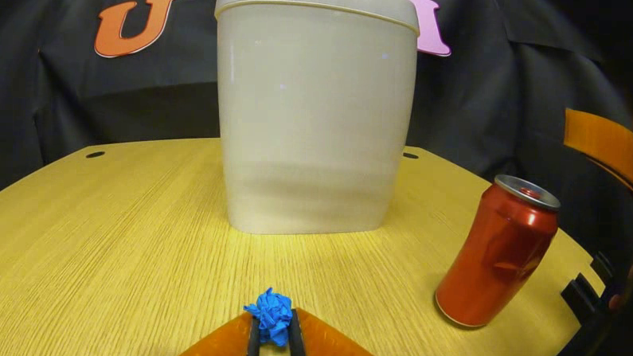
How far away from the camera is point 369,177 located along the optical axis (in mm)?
238

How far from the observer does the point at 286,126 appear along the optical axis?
202mm

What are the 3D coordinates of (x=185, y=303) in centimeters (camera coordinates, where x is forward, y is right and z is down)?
(14.0, -9.0, 9.9)

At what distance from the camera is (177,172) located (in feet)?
1.26

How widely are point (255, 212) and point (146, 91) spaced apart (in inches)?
24.78

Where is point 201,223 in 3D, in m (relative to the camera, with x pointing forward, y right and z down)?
(0.246, -0.122, 0.053)

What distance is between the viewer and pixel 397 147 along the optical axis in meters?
0.24

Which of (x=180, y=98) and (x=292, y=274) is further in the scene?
(x=180, y=98)

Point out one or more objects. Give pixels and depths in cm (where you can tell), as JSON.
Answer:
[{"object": "red pop can", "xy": [499, 253]}, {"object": "wooden desktop", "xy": [89, 237], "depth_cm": 18.0}, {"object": "white garbage bin", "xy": [316, 102], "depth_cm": 19.8}, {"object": "small blue crumpled paper", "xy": [270, 313], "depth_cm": 12.4}]

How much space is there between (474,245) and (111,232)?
328mm

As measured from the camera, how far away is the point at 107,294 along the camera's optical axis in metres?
0.12

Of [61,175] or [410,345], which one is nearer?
[410,345]

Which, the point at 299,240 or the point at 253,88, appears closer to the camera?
the point at 253,88

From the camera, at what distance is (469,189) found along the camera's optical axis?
17.27 inches

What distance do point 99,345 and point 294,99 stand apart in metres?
0.25

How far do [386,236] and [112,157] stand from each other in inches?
23.24

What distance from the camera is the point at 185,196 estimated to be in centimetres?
30.2

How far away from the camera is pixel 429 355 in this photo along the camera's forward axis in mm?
119
